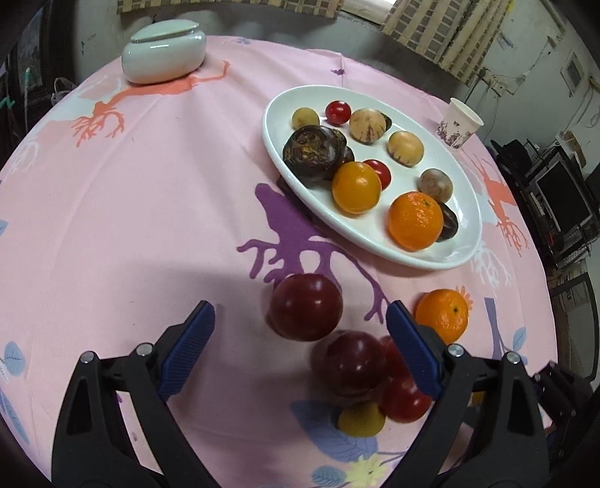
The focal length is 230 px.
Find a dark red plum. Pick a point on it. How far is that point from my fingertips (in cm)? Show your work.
Where the fingertips would meet: at (299, 298), depth: about 13.1 cm
Dark red plum: at (306, 307), depth: about 10.8 cm
Forward = object depth - fingertip depth = 10.8 - 13.1 = -2.3 cm
Right of the fingertips: about 0.3 cm
Down from the fingertips: about -0.1 cm
Distance = sqrt(forward^2 + right^2 + down^2) = sqrt((-2.3)^2 + 0.3^2 + (-0.1)^2) = 2.3 cm
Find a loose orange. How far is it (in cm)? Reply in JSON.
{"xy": [442, 315], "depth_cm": 13.1}
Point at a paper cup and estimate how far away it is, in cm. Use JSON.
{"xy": [459, 122], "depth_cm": 27.3}
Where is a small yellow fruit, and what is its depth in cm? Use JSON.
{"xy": [362, 419], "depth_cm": 9.6}
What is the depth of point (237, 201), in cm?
16.1
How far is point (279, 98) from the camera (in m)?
0.199
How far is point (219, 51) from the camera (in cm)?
28.8
